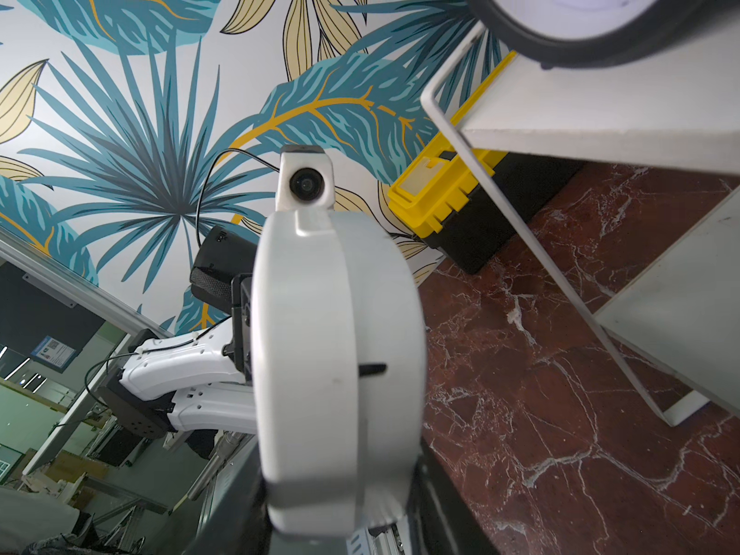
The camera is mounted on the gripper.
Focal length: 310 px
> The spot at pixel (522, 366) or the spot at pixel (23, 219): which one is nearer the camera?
the spot at pixel (522, 366)
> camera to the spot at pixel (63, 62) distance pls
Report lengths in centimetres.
45.2 centimetres
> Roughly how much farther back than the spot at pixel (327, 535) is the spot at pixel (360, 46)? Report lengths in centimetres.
48.7 centimetres
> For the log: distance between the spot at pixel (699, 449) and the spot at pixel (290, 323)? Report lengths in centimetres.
39.1 centimetres
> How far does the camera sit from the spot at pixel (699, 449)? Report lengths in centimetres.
29.4 centimetres
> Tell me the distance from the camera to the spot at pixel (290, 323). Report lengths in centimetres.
6.6 centimetres
